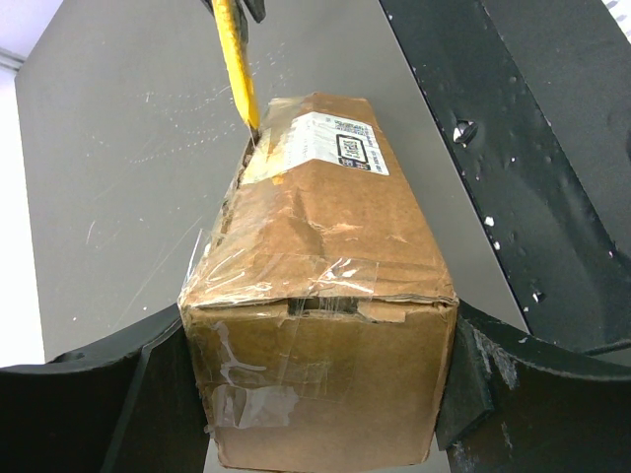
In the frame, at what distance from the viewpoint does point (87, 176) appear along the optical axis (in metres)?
0.588

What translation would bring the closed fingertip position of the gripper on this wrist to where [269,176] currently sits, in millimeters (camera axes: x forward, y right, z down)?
(-6, -20, -41)

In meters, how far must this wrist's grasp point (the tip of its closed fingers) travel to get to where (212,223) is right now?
0.299

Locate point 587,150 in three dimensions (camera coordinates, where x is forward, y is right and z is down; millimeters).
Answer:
(229, 160, -52)

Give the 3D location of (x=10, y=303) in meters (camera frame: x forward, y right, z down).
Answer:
(0.652, -0.531, 0.113)

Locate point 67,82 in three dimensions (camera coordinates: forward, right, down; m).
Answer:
(0.649, -0.431, -0.264)

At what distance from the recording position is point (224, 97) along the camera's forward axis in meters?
0.423

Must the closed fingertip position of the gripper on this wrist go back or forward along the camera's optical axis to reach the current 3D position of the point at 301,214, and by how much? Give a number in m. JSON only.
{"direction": "back", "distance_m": 0.035}

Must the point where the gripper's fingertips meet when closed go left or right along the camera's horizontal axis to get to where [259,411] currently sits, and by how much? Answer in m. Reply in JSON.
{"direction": "left", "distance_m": 0.017}

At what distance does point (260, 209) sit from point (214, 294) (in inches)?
1.43

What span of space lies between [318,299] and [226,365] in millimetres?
31

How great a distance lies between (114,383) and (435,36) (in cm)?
31.0

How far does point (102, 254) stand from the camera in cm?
55.0

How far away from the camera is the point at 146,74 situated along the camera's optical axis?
0.512 metres

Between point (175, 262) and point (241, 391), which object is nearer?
point (241, 391)

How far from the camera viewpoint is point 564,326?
0.233m

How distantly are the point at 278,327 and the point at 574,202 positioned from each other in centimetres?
22.0

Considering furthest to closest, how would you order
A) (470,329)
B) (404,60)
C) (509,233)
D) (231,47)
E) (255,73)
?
(255,73) > (404,60) > (509,233) > (231,47) > (470,329)

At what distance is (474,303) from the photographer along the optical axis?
265 millimetres

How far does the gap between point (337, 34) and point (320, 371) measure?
0.327 m

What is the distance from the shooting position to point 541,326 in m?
0.241

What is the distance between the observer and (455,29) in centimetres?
28.0

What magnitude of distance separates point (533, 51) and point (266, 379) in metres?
0.265

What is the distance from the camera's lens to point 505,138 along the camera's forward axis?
0.257 meters

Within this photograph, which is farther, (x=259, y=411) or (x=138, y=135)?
(x=138, y=135)

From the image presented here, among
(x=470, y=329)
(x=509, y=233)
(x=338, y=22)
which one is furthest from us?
(x=338, y=22)

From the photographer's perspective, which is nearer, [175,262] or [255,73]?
[255,73]
